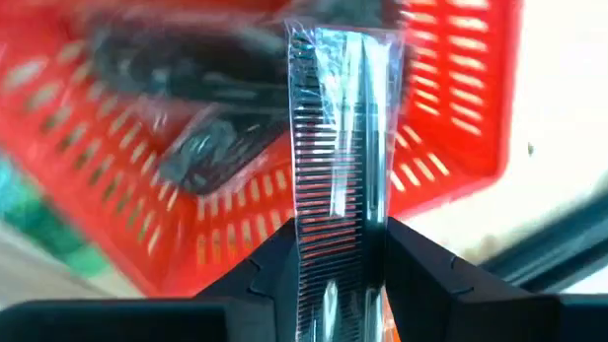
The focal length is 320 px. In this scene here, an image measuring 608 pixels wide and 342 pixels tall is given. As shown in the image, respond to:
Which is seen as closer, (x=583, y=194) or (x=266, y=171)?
(x=266, y=171)

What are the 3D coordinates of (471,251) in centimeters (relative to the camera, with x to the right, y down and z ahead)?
(12.8, 6.2, 23.9)

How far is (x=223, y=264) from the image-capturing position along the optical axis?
0.438 feet

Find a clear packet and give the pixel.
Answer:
[339, 144]

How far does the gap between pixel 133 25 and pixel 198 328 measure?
0.123m

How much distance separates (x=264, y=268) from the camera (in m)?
0.068

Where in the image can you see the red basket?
(455, 104)

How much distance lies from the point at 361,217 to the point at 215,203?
0.095 m

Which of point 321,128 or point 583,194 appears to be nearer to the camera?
point 321,128

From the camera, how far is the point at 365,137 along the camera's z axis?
0.084 m

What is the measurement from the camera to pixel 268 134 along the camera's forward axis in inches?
5.89

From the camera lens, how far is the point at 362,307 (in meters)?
0.091

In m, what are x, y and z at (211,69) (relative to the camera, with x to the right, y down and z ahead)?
(-0.038, -0.042, 0.132)

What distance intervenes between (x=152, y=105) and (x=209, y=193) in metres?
0.049

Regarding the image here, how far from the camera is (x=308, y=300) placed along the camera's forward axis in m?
0.087

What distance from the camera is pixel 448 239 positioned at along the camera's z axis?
226 millimetres

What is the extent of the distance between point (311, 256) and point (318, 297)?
0.012 metres

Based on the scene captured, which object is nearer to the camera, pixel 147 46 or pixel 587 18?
pixel 147 46

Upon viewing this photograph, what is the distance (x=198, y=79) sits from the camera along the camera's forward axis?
0.436ft
